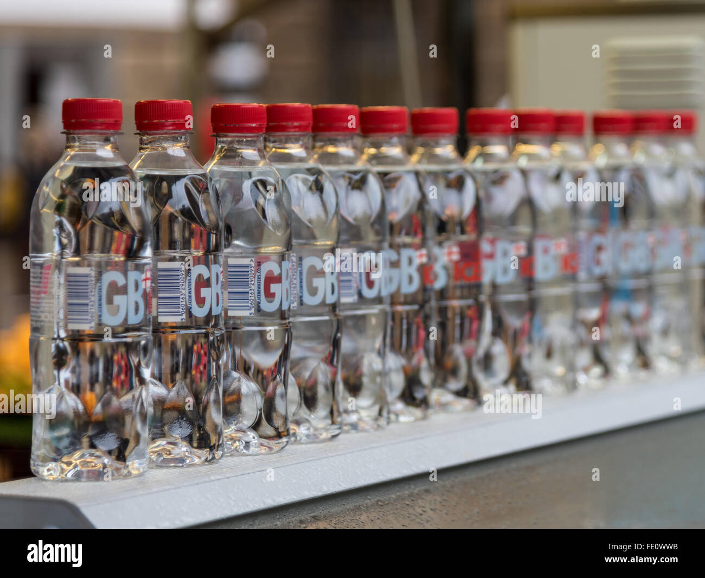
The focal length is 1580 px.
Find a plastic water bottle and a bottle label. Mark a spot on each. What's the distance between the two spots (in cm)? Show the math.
Plastic water bottle: at (89, 304), depth ≈ 82.2 cm
Bottle label: at (89, 295), depth ≈ 82.1 cm
Offset in the image plane ≈ 0.5 cm
Depth offset = 82.2 - 82.1 = 0.1 cm
Total distance = √(offset in the image plane² + depth offset²) = √(0.5² + 0.1²) = 0.5 cm
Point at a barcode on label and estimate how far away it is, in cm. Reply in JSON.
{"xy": [80, 298], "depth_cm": 82.1}
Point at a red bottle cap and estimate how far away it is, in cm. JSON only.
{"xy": [91, 114], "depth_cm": 83.5}
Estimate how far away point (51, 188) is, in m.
0.839
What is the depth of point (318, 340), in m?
0.942
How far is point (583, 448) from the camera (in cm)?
106.5
